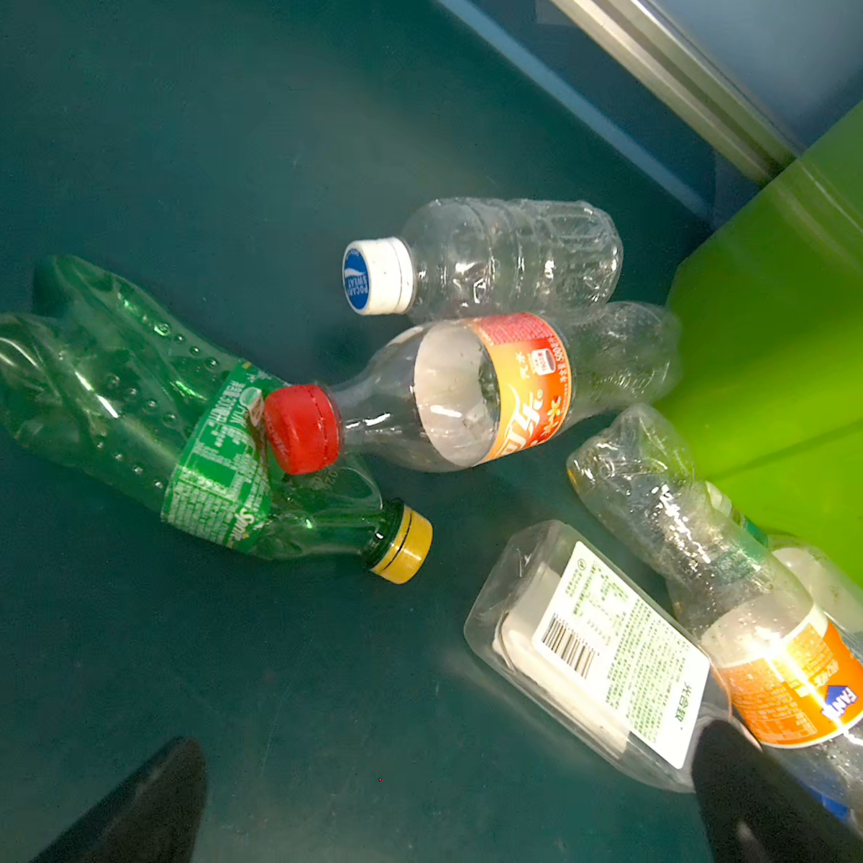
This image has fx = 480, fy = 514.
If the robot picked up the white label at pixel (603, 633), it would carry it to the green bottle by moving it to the left in the frame.
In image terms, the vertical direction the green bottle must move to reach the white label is down.
